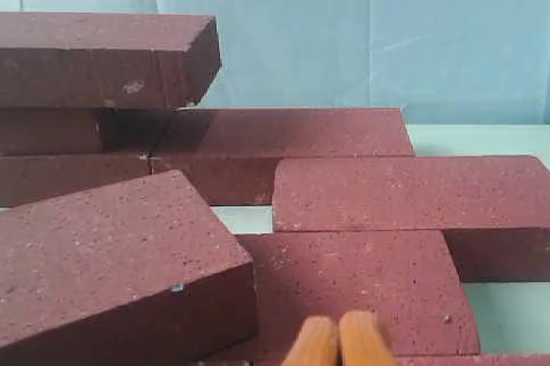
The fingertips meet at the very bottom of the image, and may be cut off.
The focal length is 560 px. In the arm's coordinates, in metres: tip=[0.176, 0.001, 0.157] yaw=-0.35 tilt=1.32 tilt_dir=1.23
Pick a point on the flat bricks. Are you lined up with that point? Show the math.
Flat bricks: pixel (363, 289)
Where the gripper would land if lowered vertically: below the picture
Error right in the picture: about 0.013 m
Error up in the picture: about 0.172 m
Picture right, in the arm's axes = (cos(yaw), sin(yaw)) = (cos(-0.35), sin(-0.35)) = (0.939, -0.343)
Picture up, in the arm's axes = (-sin(yaw), cos(yaw)) = (0.343, 0.939)
Move = error right * picture right + error up * picture up = 0.013 * (0.939, -0.343) + 0.172 * (0.343, 0.939) = (0.071, 0.157) m
New position = tip + move = (0.176, 0.001) + (0.071, 0.157) = (0.247, 0.158) m
Distance to move = sqrt(0.071^2 + 0.157^2) = 0.172 m
Lined up (within 0.02 m)? 0.172 >= 0.02, so no
